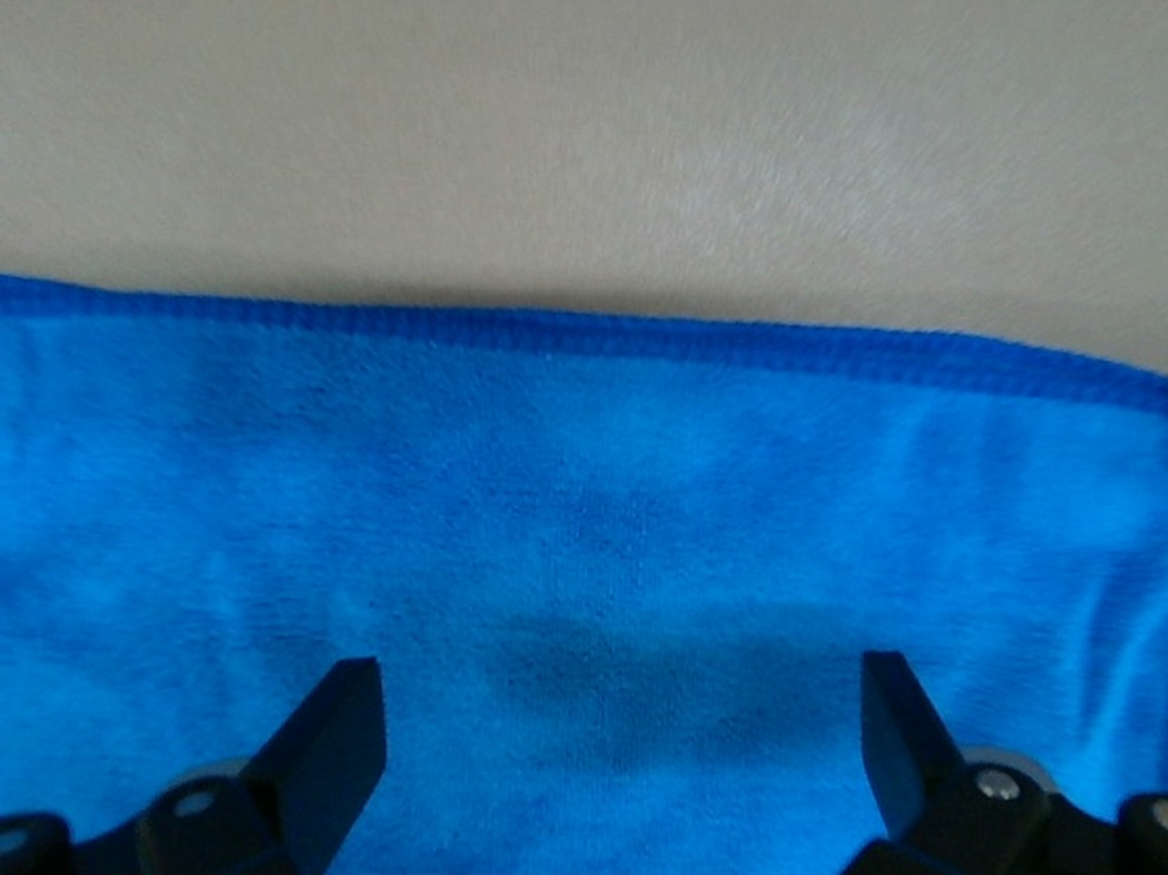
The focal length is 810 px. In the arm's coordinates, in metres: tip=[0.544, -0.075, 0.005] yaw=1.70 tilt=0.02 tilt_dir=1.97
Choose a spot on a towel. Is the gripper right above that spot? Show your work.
Towel: pixel (617, 544)
Where the gripper would land: (623, 666)
Offset right in the image: about -0.001 m
Offset up in the image: about 0.025 m
Image right, in the arm's axes = (cos(yaw), sin(yaw)) = (cos(1.70), sin(1.70)) = (-0.129, 0.992)
Image up, in the arm's axes = (-sin(yaw), cos(yaw)) = (-0.992, -0.129)
Move = offset right * image right + offset up * image up = -0.001 * (-0.129, 0.992) + 0.025 * (-0.992, -0.129) = (-0.025, -0.004) m
Target = tip + move = (0.544, -0.075) + (-0.025, -0.004) = (0.519, -0.079) m
Distance to move = sqrt((-0.025)^2 + (-0.004)^2) = 0.025 m
Lined up (within 0.02 m)? 0.025 >= 0.02, so no
